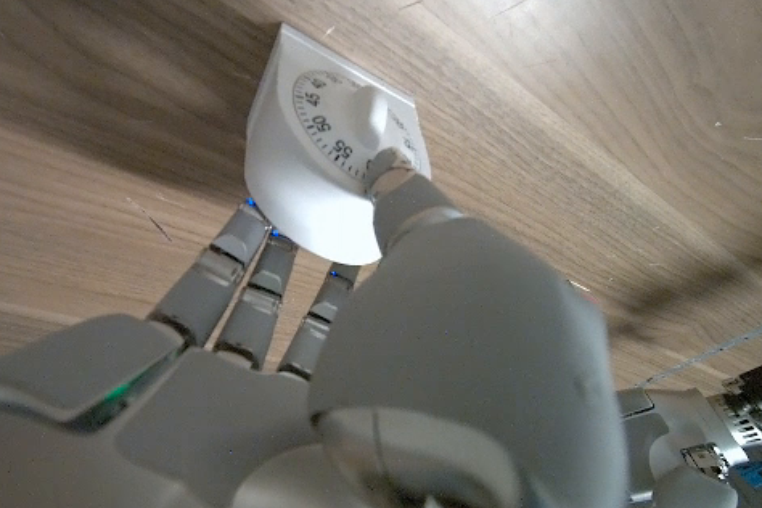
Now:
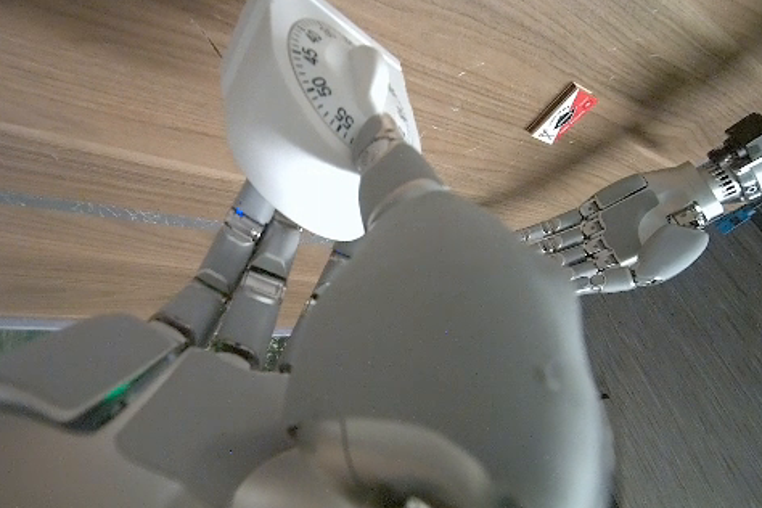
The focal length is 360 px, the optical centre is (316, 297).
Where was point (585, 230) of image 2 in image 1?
hidden
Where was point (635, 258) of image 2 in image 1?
[649, 494]
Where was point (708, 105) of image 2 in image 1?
[710, 308]
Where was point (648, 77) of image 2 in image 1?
[648, 281]
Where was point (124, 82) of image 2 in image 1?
[43, 249]
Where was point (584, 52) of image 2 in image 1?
[581, 256]
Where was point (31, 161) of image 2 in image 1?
out of view
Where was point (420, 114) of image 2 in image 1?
hidden
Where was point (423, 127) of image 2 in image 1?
hidden
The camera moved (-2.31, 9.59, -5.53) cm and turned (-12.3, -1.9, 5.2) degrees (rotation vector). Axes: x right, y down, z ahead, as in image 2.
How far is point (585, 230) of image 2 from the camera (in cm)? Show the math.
Match in image 1: hidden, so can't triangulate
Depth ~ 40.5 cm
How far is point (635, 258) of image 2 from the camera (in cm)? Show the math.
Match in image 1: (649, 494)
Lens distortion: small, but non-square pixels can throw off triangulation
Depth ~ 36.9 cm
